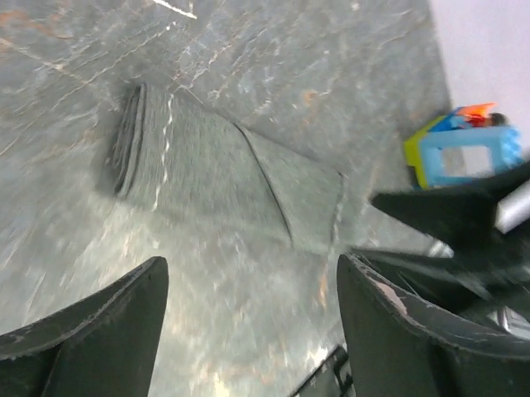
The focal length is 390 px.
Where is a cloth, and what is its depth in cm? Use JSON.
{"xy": [200, 170], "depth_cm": 30.0}
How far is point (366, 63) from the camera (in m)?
0.44
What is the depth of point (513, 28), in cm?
48.1
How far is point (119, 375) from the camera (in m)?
0.10
